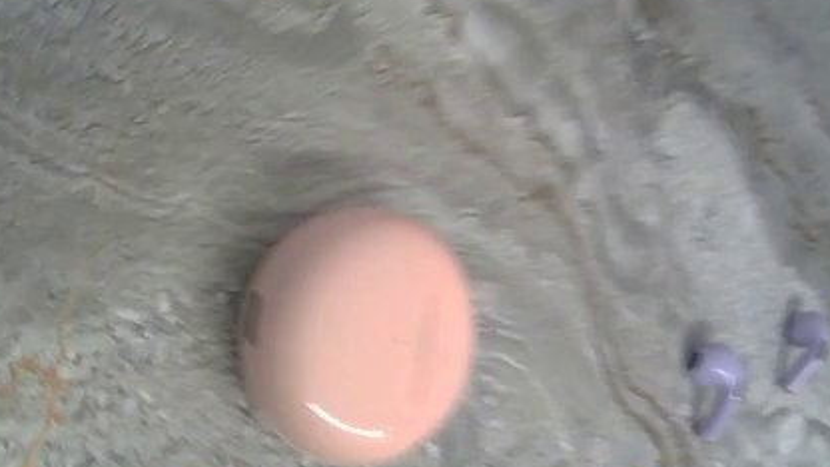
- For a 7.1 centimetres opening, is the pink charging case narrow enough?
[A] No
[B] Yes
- B
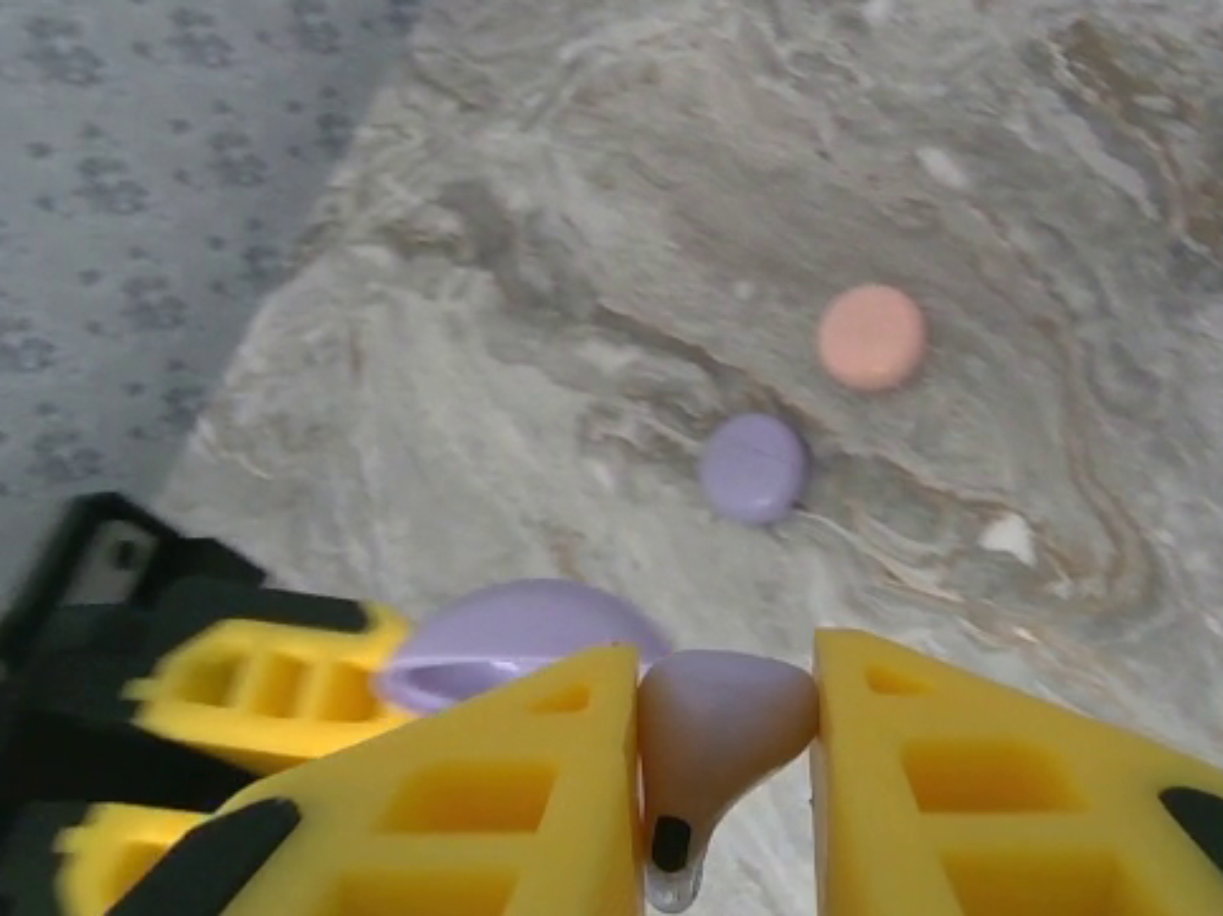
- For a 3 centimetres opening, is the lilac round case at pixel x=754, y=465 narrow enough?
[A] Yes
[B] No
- B
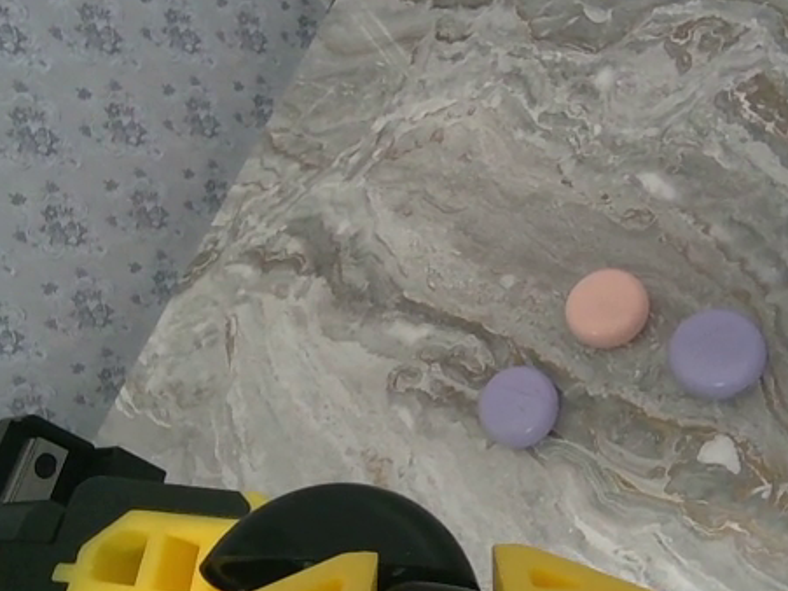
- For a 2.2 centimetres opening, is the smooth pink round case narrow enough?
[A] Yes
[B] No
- B
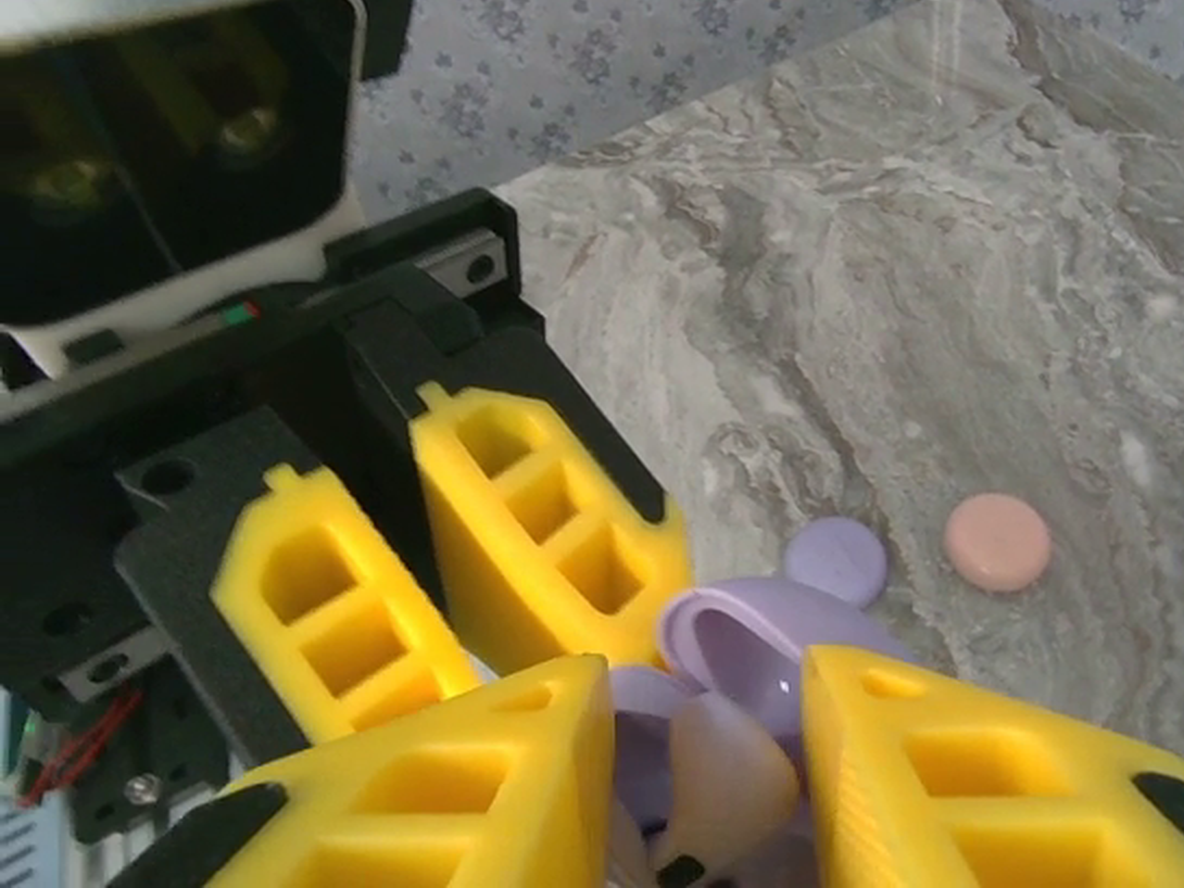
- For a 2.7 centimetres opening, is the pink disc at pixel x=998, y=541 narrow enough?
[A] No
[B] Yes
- A
